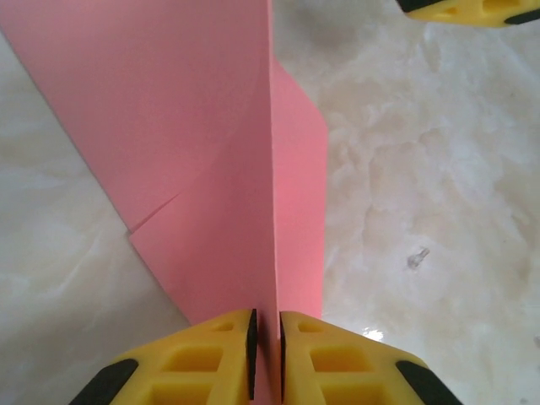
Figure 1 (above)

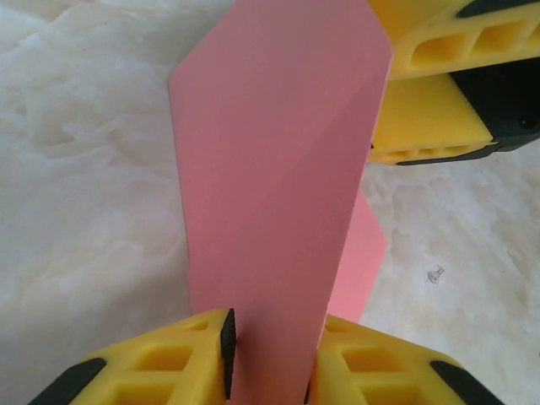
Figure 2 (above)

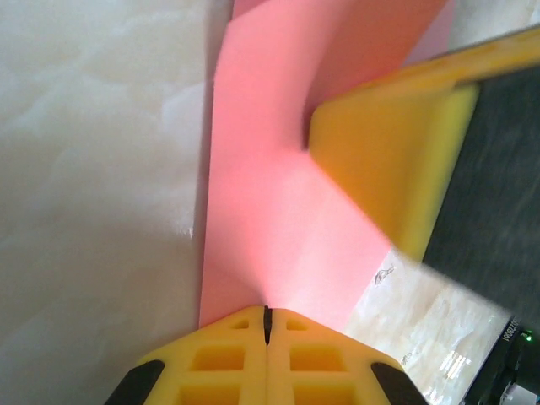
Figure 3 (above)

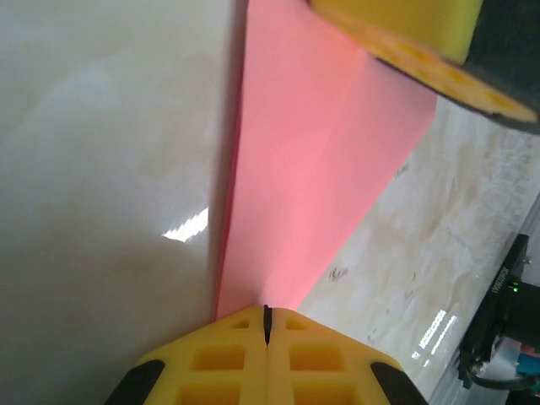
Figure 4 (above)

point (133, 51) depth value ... 5.8 cm
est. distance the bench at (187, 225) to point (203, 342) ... 2.6 cm
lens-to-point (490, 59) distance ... 6.1 cm
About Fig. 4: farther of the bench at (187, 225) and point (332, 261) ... Point (332, 261)
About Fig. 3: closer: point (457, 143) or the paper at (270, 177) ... Point (457, 143)
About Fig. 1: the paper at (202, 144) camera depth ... 12.9 cm
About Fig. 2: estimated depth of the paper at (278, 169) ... 9.0 cm
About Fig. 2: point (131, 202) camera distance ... 13.0 cm
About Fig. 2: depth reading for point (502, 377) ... 15.5 cm
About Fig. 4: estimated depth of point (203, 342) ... 7.2 cm
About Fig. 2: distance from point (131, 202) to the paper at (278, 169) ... 7.0 cm
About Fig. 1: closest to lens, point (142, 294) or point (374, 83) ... Point (142, 294)
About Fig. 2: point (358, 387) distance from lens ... 5.7 cm
